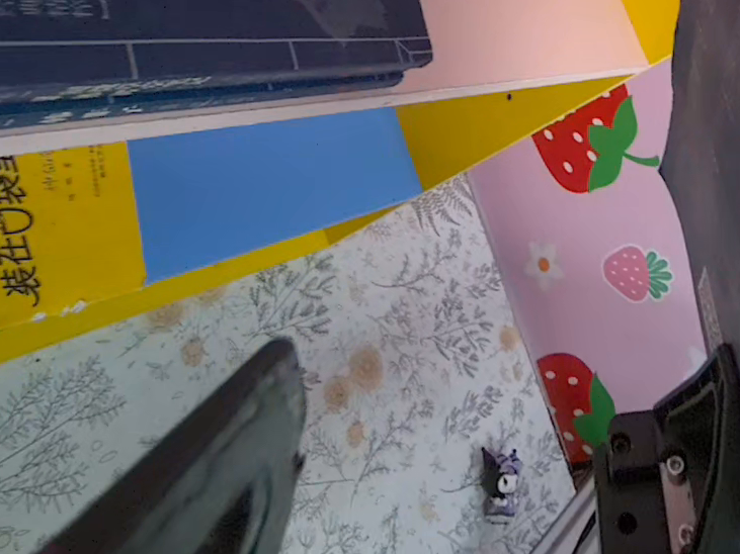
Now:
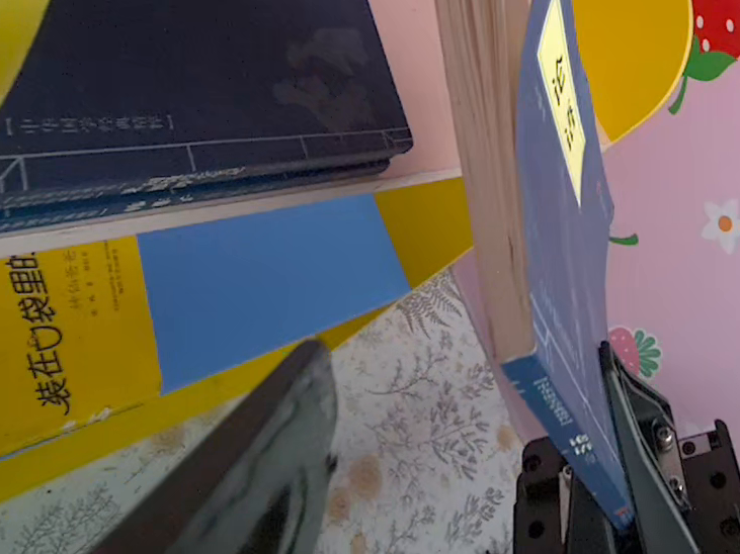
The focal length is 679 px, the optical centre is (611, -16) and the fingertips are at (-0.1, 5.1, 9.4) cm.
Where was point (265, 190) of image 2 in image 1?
[245, 102]
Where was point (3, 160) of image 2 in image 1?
out of view
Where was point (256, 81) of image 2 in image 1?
out of view
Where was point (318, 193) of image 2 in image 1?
[317, 106]
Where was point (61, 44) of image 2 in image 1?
out of view
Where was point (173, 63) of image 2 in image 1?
out of view
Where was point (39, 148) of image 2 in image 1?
out of view
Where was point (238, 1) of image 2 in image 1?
out of view
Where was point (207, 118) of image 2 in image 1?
[159, 8]
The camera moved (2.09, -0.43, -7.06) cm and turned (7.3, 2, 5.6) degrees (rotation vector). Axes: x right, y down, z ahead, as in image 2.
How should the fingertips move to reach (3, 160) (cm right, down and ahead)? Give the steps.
Match in image 1: out of view, so can't triangulate
Estimated depth ≈ 18.6 cm
Right of the camera ≈ -16.7 cm
Down from the camera ≈ 4.4 cm
Offset = (right, down, depth) - fingertips = (-16.7, 4.4, 18.6) - (-0.1, 5.1, 9.4) = (-16.6, -0.7, 9.2) cm
Between the fingers? no
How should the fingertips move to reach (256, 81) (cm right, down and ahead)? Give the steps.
Match in image 1: out of view, so can't triangulate
Estimated depth ≈ 27.6 cm
Right of the camera ≈ -14.4 cm
Down from the camera ≈ 3.6 cm
Offset = (right, down, depth) - fingertips = (-14.4, 3.6, 27.6) - (-0.1, 5.1, 9.4) = (-14.3, -1.5, 18.2) cm
Between the fingers? no
